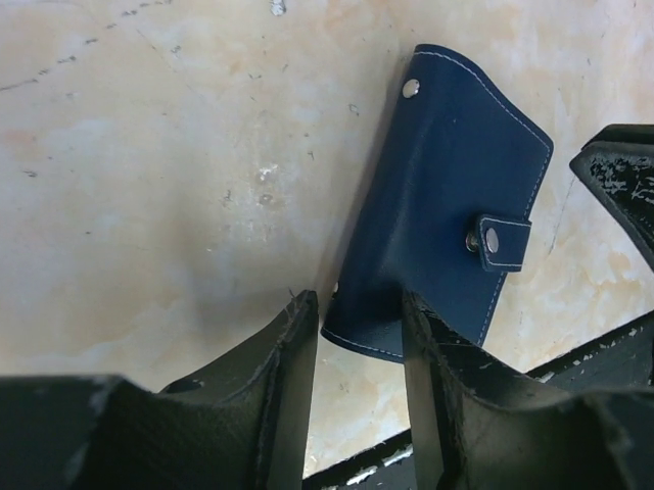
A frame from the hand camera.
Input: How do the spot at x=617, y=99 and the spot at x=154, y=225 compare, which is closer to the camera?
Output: the spot at x=154, y=225
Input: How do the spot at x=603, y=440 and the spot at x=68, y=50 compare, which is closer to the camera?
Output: the spot at x=603, y=440
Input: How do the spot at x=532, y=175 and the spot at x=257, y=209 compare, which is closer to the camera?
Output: the spot at x=257, y=209
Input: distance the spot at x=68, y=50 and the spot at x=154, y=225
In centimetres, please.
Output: approximately 4.7 centimetres
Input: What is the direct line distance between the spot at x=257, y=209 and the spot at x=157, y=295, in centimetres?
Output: approximately 3.8 centimetres
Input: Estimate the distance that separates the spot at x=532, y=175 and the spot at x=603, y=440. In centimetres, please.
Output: approximately 16.5 centimetres
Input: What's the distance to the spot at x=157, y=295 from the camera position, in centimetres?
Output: approximately 13.0 centimetres
